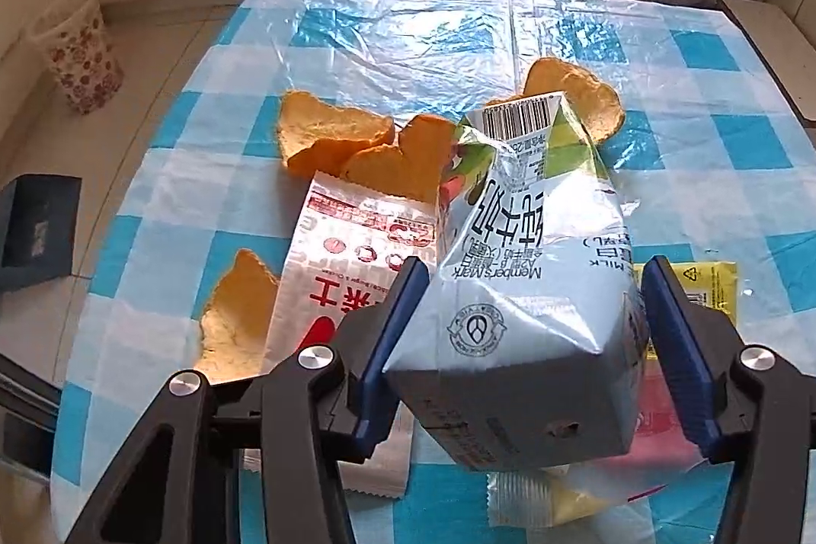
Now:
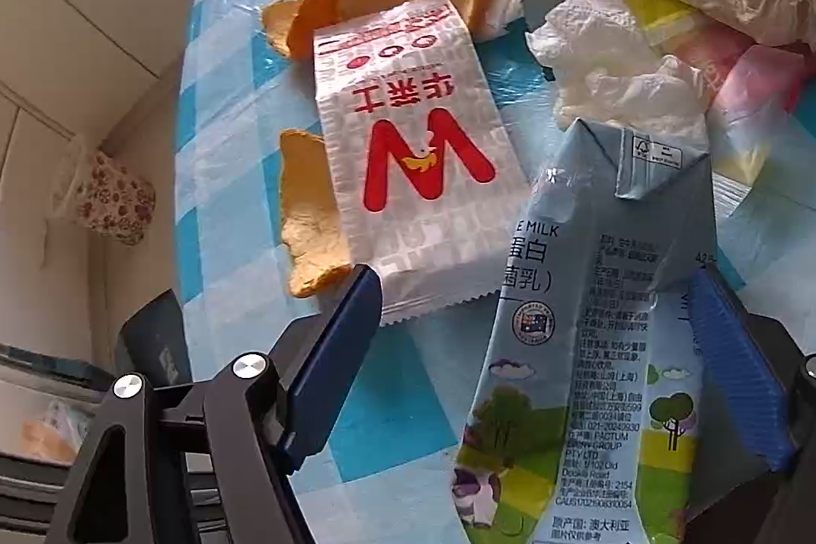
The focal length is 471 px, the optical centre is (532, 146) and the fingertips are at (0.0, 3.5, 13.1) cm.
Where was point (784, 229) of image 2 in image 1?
out of view
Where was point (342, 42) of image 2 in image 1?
[332, 204]
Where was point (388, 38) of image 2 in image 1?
[370, 233]
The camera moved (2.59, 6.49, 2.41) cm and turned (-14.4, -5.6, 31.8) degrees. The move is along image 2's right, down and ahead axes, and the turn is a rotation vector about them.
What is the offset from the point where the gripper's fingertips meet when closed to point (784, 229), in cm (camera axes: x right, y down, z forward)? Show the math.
In image 1: out of view, so can't triangulate
Estimated depth ≈ 14.1 cm
Right of the camera ≈ 8.5 cm
Down from the camera ≈ 2.8 cm
Offset = (right, down, depth) − fingertips = (8.5, 2.8, 14.1) − (0.0, 3.5, 13.1) = (8.5, -0.7, 1.0) cm
Between the fingers? no
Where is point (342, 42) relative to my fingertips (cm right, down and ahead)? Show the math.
In image 1: (332, 204)
Lens distortion: too large to triangulate
Estimated depth ≈ 19.9 cm
Right of the camera ≈ -8.7 cm
Down from the camera ≈ -4.8 cm
Offset = (right, down, depth) − fingertips = (-8.7, -4.8, 19.9) − (0.0, 3.5, 13.1) = (-8.7, -8.3, 6.8) cm
Between the fingers? no
